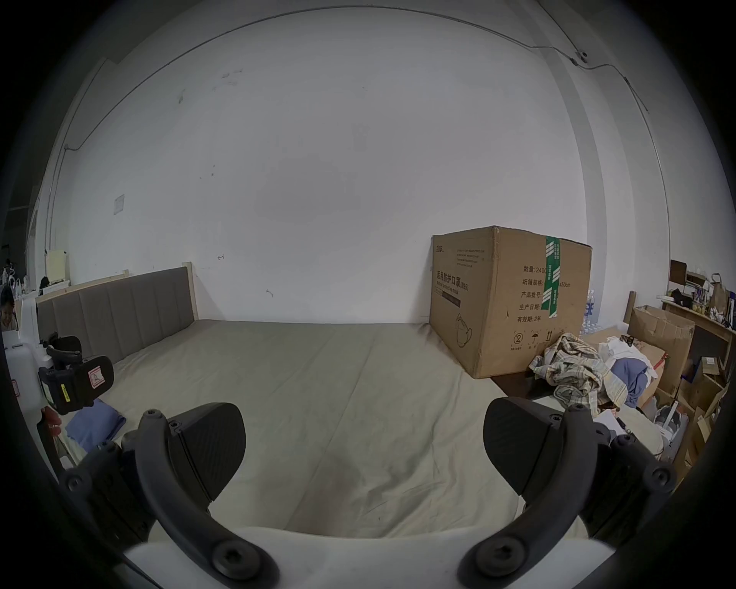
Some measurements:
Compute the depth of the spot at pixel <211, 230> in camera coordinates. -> roughly 1.093 m
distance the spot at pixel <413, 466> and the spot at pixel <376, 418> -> roughly 0.167 m
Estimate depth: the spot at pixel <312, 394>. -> roughly 0.574 m
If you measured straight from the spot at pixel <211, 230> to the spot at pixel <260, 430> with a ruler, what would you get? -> roughly 1.229 m
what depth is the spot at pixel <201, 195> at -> roughly 1.040 m
